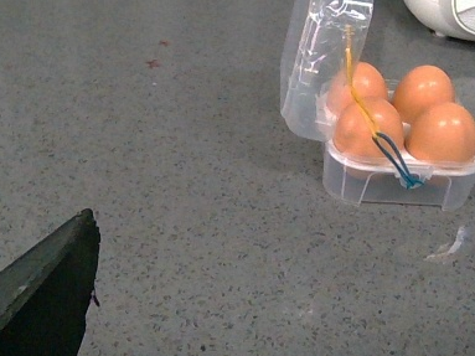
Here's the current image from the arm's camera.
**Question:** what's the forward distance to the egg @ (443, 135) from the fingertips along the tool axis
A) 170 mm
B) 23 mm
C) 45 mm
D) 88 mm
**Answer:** A) 170 mm

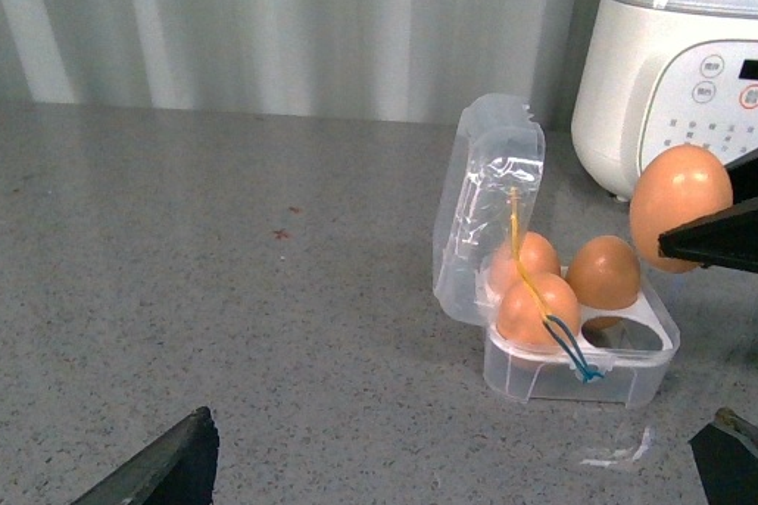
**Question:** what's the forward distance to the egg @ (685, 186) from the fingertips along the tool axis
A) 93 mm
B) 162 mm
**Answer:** B) 162 mm

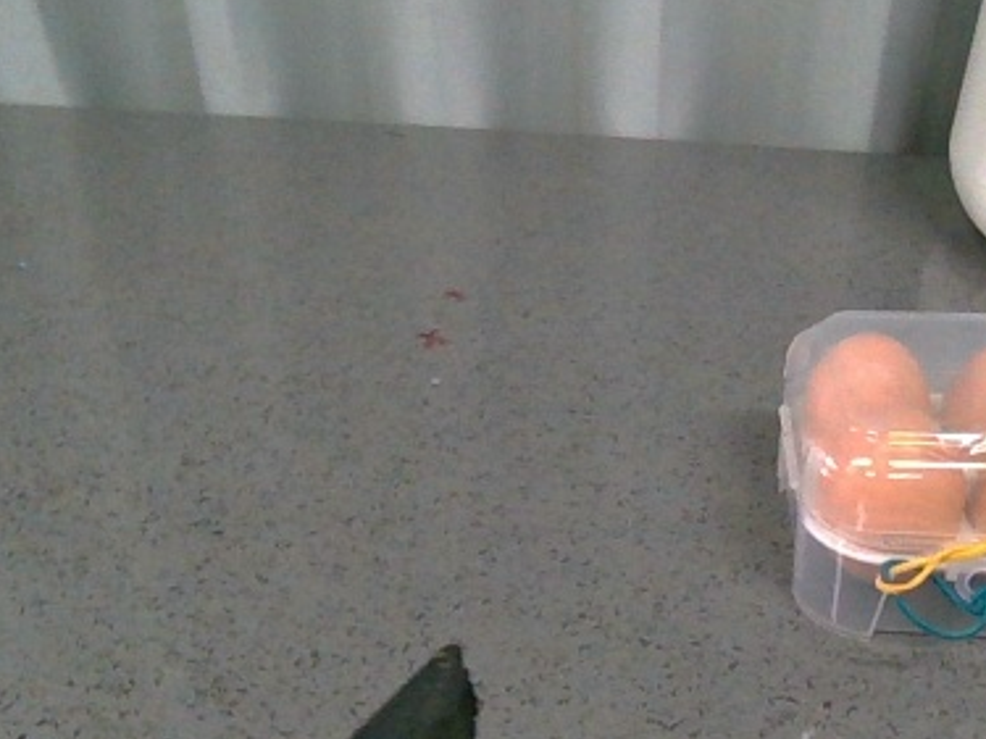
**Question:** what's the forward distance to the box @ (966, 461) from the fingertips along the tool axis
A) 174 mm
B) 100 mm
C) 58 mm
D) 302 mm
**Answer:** A) 174 mm

